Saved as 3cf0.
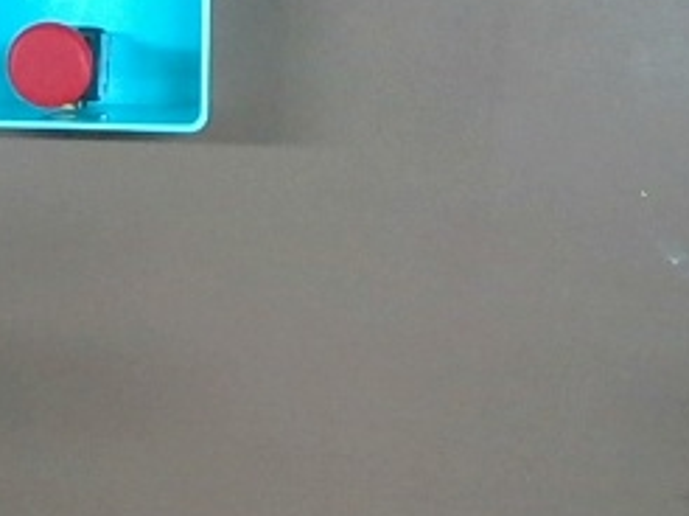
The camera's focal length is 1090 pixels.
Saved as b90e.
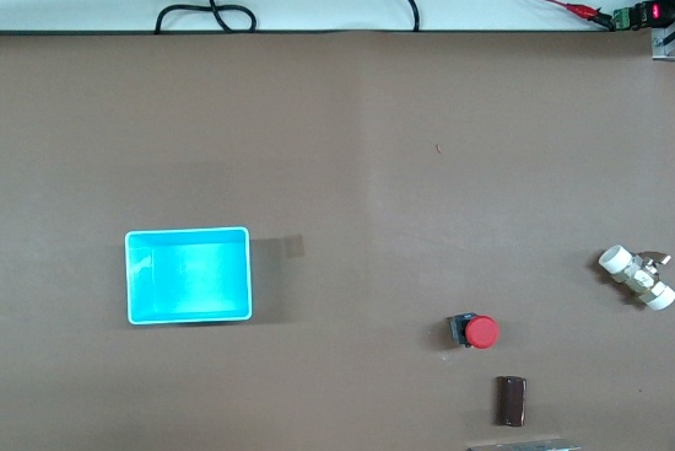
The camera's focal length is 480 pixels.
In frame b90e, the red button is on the right.
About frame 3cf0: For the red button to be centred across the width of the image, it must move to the right.
